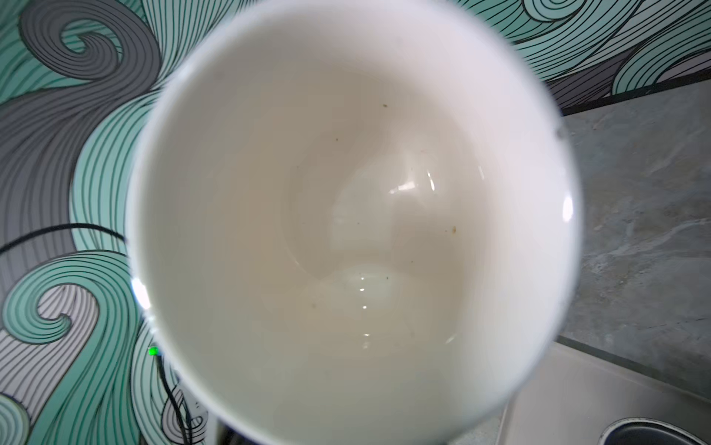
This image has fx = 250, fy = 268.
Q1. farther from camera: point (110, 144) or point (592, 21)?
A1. point (110, 144)

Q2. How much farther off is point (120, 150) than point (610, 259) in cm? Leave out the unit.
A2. 12.9

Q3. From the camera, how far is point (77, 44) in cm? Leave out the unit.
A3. 42.6

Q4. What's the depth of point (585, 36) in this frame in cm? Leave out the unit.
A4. 39.5

